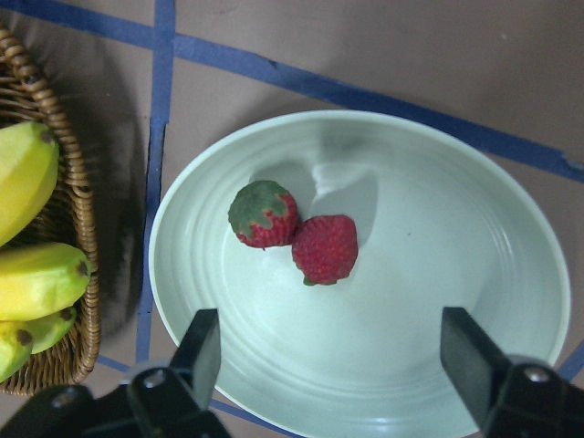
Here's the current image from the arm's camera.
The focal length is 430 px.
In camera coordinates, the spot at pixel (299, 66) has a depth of 0.177 meters.
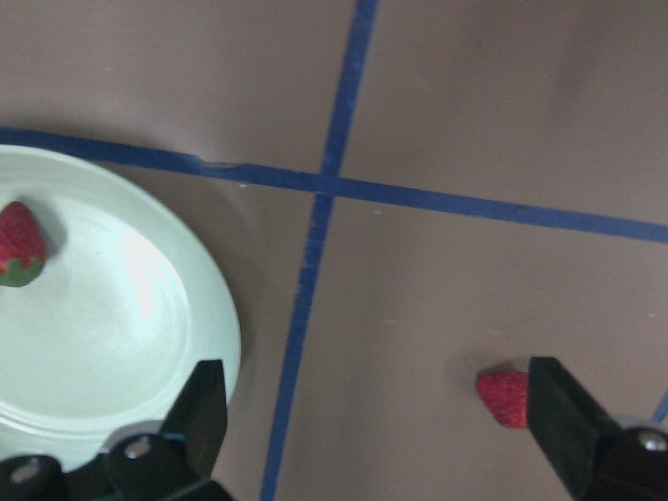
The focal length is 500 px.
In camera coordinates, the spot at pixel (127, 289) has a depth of 0.247 meters.
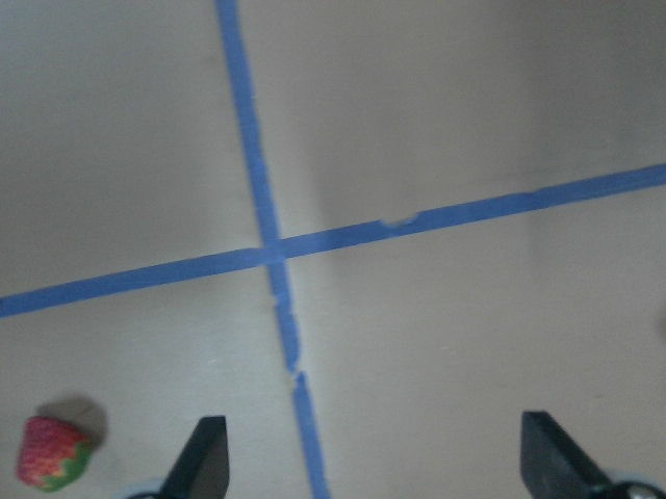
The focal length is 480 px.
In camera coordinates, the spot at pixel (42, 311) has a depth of 0.238 meters.
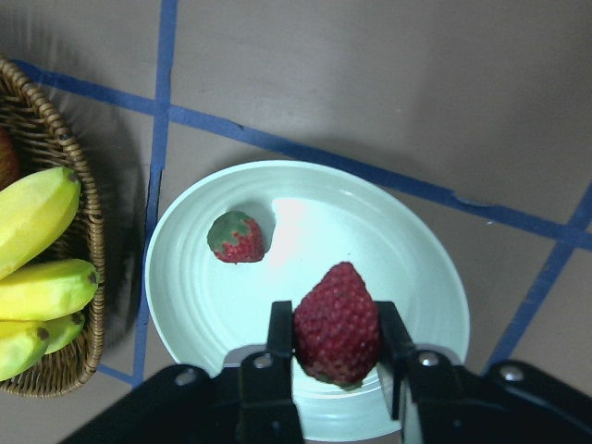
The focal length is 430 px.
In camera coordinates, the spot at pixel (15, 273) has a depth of 0.262 meters.
